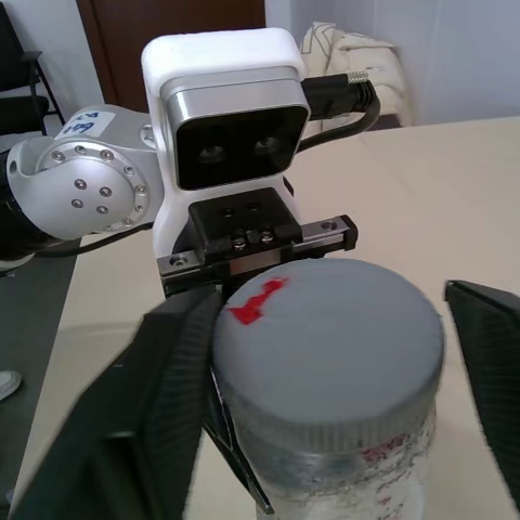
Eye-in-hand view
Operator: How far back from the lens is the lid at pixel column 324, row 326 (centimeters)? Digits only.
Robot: 8.8
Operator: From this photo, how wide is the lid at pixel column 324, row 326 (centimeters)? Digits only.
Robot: 4.5
